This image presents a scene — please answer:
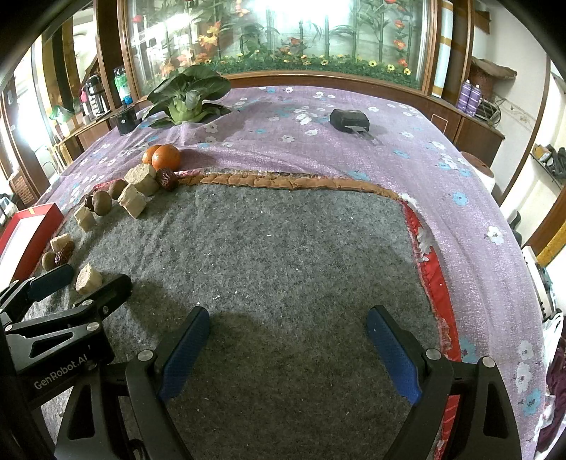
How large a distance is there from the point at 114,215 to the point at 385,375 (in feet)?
0.835

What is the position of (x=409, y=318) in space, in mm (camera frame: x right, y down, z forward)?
(72, 39, 108)

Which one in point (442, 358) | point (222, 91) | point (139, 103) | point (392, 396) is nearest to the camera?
point (442, 358)

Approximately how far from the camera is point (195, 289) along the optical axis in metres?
0.126

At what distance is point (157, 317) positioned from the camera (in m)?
0.113

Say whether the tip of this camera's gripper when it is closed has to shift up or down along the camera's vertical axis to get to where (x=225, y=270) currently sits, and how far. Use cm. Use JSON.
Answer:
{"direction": "up", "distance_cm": 2.4}

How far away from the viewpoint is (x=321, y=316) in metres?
0.114

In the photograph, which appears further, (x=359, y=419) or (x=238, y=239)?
(x=238, y=239)

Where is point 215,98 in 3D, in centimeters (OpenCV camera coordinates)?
(-12.6, -27.6, 30.9)

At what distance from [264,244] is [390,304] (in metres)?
0.089

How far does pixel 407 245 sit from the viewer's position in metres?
0.135

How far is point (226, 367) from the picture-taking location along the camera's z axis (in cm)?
9.9

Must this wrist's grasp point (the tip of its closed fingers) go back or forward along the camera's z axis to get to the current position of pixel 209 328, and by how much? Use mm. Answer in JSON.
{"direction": "back", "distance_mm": 18}

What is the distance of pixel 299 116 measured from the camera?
0.307 m

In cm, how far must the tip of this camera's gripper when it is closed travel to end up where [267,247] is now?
4.3

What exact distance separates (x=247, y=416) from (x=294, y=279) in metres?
0.082

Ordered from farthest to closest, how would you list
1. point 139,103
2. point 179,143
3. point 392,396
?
point 139,103 → point 179,143 → point 392,396

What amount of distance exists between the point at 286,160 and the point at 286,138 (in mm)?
73

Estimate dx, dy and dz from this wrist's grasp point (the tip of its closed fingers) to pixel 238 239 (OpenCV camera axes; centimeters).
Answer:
(-3.3, -4.5, 1.9)

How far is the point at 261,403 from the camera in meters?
0.087

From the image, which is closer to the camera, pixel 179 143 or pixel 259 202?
pixel 259 202

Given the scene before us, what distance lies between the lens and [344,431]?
0.076 meters

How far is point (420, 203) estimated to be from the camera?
0.571 ft

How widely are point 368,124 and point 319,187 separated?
0.608 feet

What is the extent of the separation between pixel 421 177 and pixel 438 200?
0.040 m

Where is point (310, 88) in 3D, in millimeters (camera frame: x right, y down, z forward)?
(65, -423, 447)

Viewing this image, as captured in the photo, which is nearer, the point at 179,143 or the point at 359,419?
the point at 359,419
